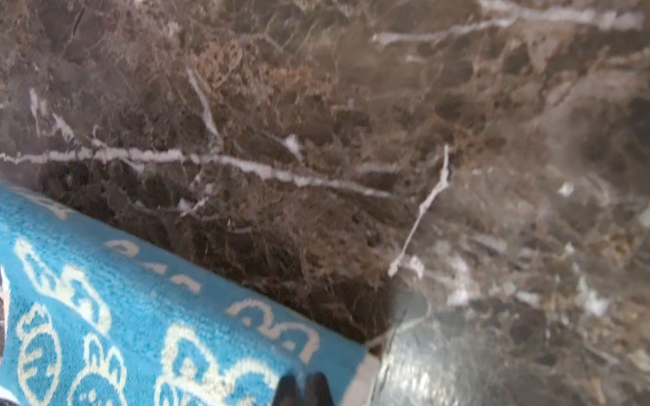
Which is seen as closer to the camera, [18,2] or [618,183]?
[618,183]

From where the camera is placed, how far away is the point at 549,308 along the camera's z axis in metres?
0.146

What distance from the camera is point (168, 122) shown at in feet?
0.620

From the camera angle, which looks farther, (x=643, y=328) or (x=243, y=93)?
(x=243, y=93)

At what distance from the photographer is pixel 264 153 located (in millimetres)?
173

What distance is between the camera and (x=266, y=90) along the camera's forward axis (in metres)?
0.167

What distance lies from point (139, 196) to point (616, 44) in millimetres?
217

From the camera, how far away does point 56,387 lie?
22.4 cm

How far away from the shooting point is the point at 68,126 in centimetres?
21.5

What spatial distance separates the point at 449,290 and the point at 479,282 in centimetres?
1.2

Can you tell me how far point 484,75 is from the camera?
13.7cm

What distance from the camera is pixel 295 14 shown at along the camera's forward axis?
0.509 feet

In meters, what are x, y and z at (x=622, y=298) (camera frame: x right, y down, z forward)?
(0.100, 0.030, 0.137)

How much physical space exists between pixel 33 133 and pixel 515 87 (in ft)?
0.881

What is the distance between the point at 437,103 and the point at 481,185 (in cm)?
3.3

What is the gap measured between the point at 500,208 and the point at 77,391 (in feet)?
0.805

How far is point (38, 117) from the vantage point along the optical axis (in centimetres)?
22.4

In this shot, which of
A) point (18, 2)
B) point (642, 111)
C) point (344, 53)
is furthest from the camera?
point (18, 2)

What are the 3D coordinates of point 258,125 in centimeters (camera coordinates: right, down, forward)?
(-3.1, -3.4, 17.1)

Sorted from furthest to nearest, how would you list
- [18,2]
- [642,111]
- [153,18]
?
[18,2]
[153,18]
[642,111]

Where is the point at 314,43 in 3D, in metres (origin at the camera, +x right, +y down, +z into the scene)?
(-0.004, -0.062, 0.155)

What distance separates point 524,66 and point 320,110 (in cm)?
7.6

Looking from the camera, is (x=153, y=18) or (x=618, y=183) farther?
(x=153, y=18)
